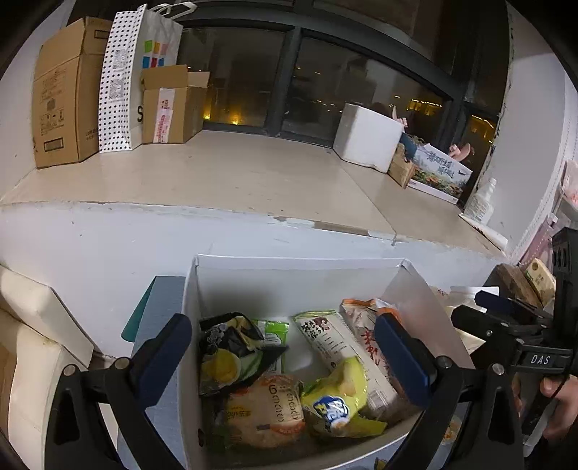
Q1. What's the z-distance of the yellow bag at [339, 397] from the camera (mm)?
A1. 166

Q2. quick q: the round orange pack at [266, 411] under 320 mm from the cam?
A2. yes

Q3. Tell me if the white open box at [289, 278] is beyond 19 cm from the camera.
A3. yes

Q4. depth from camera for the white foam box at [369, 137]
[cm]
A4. 56.0

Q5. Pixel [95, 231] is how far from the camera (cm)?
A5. 25.8

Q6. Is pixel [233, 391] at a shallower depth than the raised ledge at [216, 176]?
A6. yes

